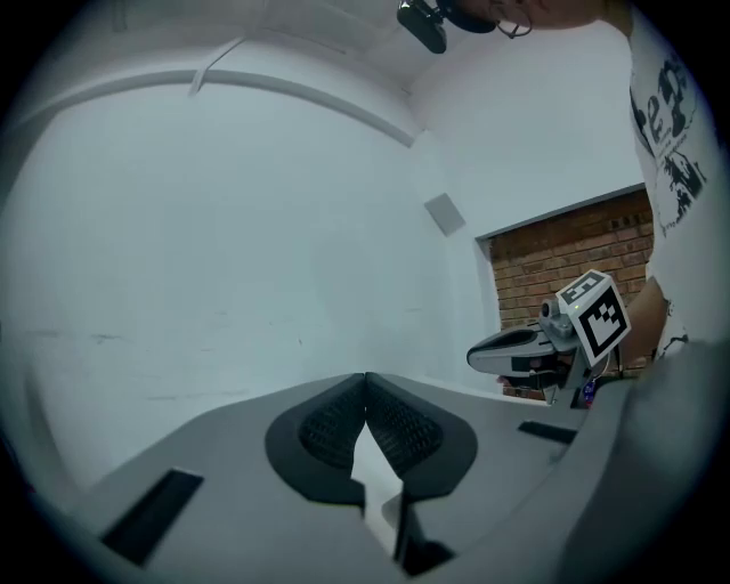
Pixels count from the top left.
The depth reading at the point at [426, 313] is 30.6 inches.
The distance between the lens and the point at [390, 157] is 32.9 inches.
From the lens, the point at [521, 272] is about 31.4 inches away.
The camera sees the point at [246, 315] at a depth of 15.8 inches.
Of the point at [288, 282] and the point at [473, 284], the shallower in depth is the point at [288, 282].
